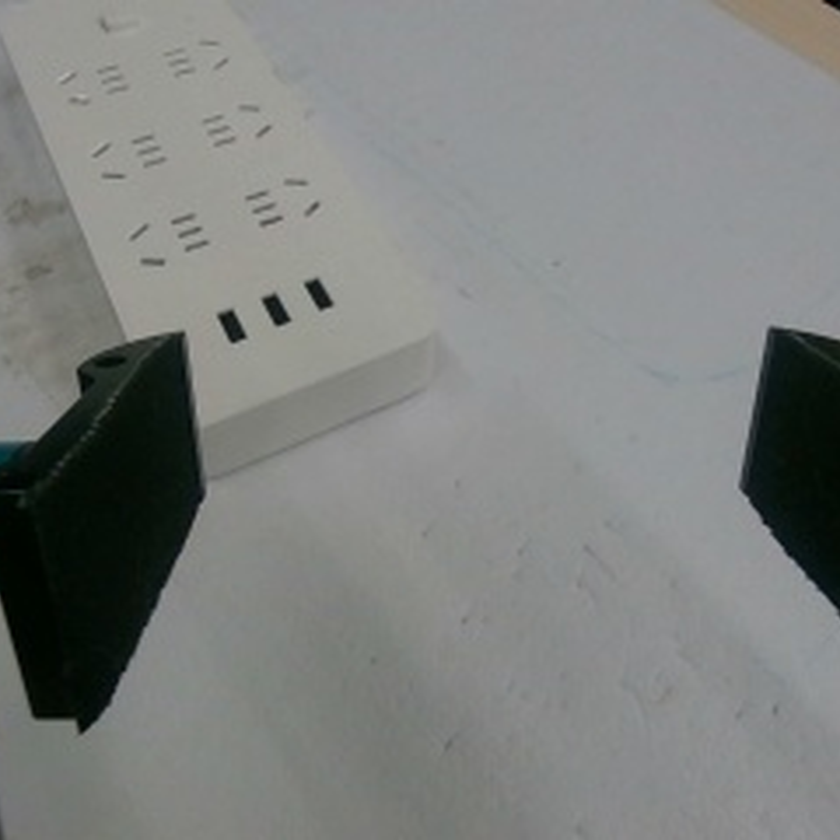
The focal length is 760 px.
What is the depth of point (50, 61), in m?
0.279
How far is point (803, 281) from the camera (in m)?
0.282
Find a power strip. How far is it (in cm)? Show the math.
Location: (246, 257)
Opposite edges: (93, 250), (325, 151)
Span in pixels = sqrt((325 - 93)**2 + (250 - 151)**2) = 252 px
Physical span ~ 8.3 cm
Depth = focal length * physical span / span in pixels = 760 * 8.3 / 252 = 25.0 cm
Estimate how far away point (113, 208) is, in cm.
24.3
